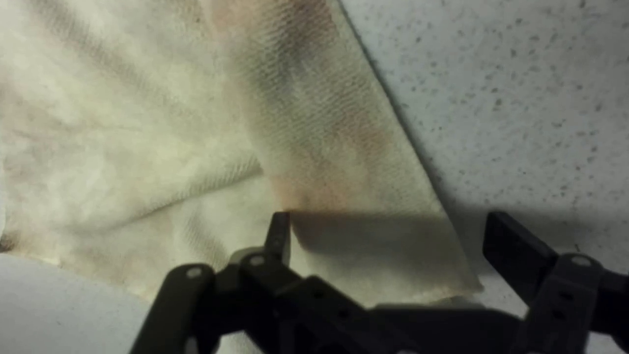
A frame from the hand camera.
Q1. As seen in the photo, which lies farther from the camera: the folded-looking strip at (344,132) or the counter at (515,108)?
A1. the folded-looking strip

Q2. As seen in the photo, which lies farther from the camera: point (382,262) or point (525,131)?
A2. point (382,262)

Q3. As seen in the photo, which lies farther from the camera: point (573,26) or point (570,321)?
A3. point (573,26)

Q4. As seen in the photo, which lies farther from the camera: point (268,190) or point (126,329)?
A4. point (126,329)

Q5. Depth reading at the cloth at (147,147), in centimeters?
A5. 18.1 cm

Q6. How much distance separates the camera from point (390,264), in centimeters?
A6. 17.3 cm

